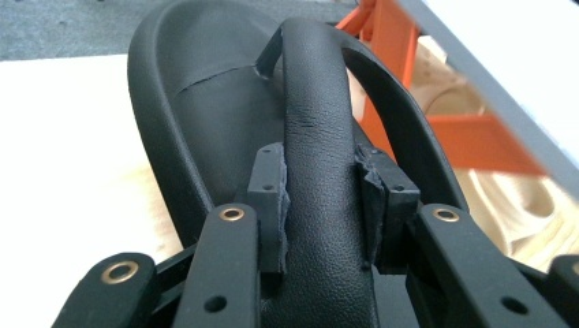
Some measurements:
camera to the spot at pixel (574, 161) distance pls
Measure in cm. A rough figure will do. 13
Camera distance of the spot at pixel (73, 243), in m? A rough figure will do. 0.20
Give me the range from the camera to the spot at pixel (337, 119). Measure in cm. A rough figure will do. 11
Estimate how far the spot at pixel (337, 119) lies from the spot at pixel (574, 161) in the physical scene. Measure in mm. 111
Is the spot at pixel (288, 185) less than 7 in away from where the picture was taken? yes
